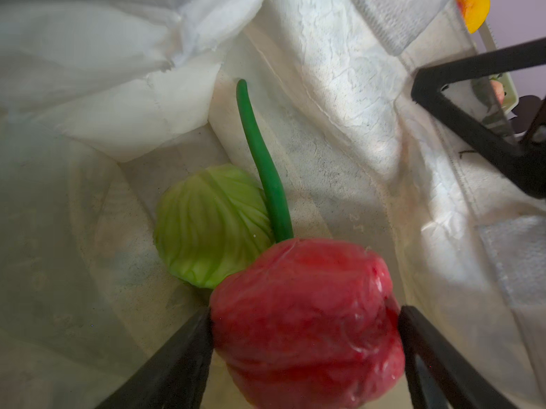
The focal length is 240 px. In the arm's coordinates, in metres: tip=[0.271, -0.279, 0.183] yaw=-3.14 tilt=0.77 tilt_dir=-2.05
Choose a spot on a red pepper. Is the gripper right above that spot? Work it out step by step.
Red pepper: at (309, 286)
Going straight down, the gripper lands at: (301, 324)
Error right in the picture: about -0.004 m
Error up in the picture: about 0.016 m
Picture right, in the arm's axes = (cos(yaw), sin(yaw)) = (cos(-3.14), sin(-3.14)) = (-1.000, -0.002)
Picture up, in the arm's axes = (-sin(yaw), cos(yaw)) = (0.002, -1.000)
Move = error right * picture right + error up * picture up = -0.004 * (-1.000, -0.002) + 0.016 * (0.002, -1.000) = (0.004, -0.016) m
Goal = tip + move = (0.271, -0.279) + (0.004, -0.016) = (0.275, -0.295) m
Length of the move = sqrt(0.004^2 + (-0.016)^2) = 0.016 m
Lined up (within 0.02 m)? 0.016 < 0.02, so yes
